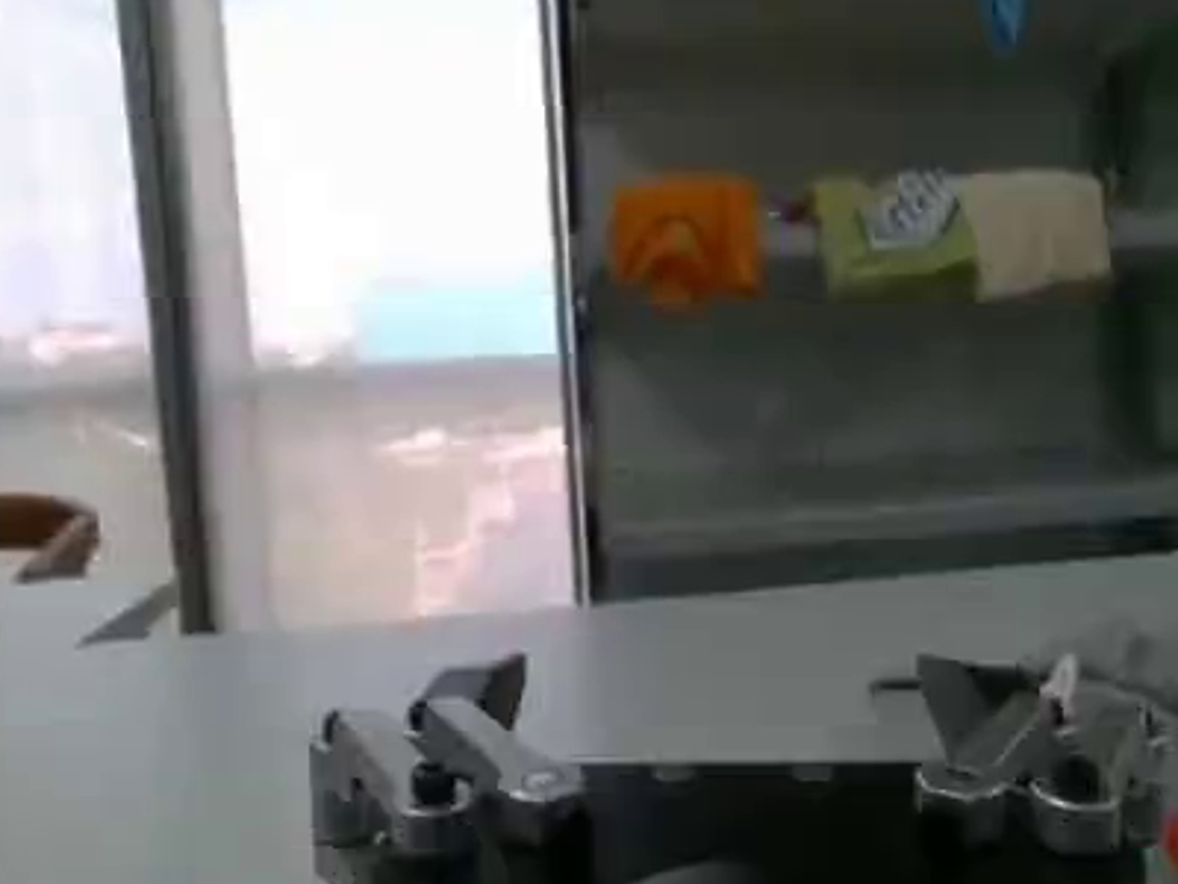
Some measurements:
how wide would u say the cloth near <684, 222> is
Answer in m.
0.17
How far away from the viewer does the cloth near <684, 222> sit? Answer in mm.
1163
